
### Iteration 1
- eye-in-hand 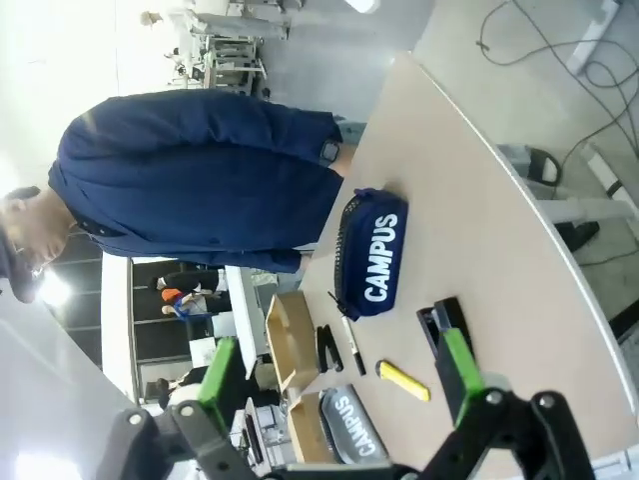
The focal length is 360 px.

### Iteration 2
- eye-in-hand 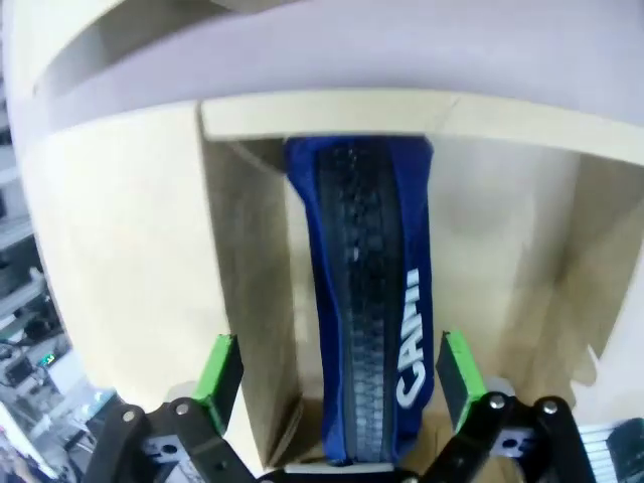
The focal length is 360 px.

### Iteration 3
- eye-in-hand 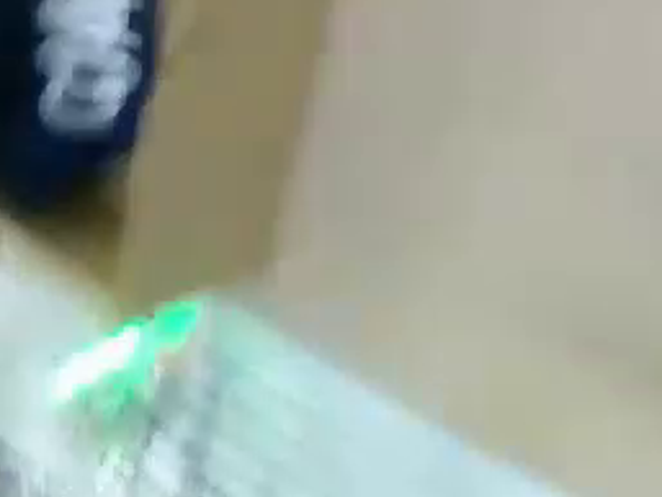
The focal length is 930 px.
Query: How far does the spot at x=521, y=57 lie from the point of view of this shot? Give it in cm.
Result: 31.0
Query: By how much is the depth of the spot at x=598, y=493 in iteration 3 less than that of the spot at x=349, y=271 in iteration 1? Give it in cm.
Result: 23.1
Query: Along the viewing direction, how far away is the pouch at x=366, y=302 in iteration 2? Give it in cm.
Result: 14.2
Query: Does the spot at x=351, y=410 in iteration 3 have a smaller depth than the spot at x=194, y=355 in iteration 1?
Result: yep
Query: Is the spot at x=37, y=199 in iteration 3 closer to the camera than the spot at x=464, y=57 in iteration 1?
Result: yep
